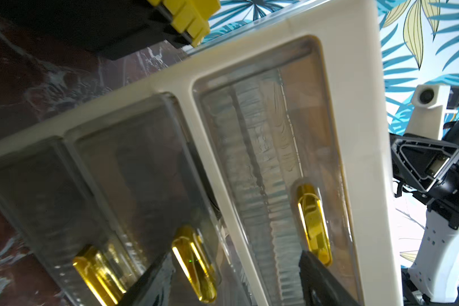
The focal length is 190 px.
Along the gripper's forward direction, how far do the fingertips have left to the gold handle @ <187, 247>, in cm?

1.1 cm.

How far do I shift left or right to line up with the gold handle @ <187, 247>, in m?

0.027 m to the left.

